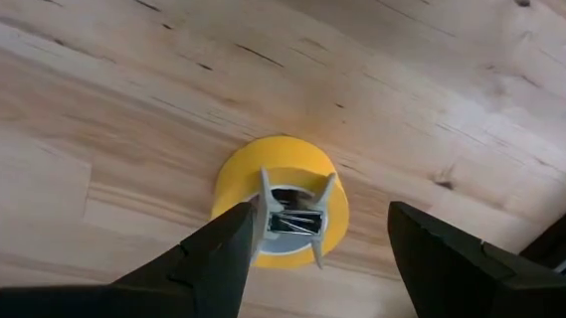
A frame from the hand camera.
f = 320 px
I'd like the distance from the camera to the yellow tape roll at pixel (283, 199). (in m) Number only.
0.135

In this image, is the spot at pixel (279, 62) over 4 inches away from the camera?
yes

